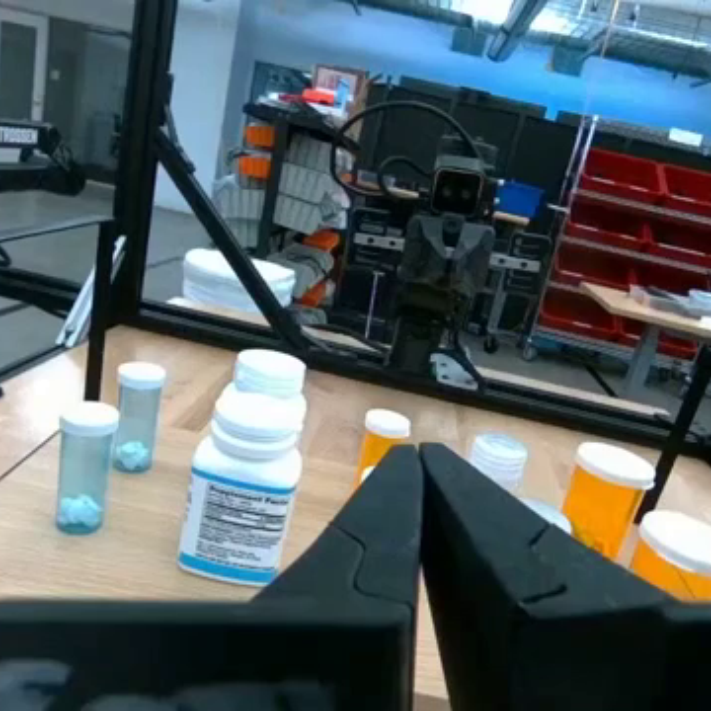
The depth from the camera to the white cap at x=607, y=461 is 38 cm.
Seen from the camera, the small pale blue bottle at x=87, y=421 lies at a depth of 30 cm.
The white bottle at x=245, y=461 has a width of 5 cm.
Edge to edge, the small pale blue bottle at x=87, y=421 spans 2 cm.
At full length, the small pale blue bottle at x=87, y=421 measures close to 7 cm.
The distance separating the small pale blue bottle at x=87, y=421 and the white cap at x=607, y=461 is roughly 29 cm.
